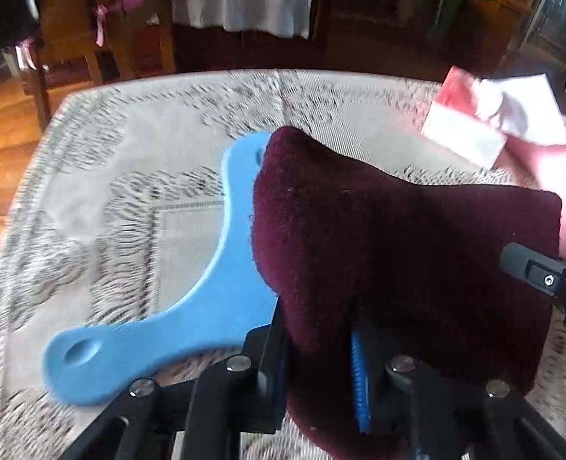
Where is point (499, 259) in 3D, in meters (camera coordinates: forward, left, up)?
(0.134, -0.111, -0.016)

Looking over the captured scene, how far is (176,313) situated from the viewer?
178 mm

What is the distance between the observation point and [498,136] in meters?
0.241

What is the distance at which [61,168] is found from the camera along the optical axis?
24.7 centimetres

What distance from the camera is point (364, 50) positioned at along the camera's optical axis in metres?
1.343

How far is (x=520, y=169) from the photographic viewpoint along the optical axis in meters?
0.286

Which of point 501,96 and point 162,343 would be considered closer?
point 162,343

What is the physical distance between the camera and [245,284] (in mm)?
188

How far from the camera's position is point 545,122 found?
236 mm

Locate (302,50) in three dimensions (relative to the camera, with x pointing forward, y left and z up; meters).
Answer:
(1.107, -0.060, 0.711)

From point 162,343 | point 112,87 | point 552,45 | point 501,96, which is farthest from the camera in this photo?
point 552,45

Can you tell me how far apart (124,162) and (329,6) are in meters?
1.118

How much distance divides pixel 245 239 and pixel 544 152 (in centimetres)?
31.1

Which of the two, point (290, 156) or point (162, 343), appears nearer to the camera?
point (290, 156)

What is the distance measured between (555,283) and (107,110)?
1.354 ft

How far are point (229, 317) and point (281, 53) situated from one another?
1.206 metres

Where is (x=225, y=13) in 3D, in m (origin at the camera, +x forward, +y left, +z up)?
(0.917, 0.226, 0.762)

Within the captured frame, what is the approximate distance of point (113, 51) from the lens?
2.178 ft

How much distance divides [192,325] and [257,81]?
0.896 ft

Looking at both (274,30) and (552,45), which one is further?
(552,45)

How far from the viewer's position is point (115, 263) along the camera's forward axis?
201 mm

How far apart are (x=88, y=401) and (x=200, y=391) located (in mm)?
138

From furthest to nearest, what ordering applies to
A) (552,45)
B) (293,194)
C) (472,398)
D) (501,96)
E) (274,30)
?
(552,45)
(274,30)
(501,96)
(293,194)
(472,398)
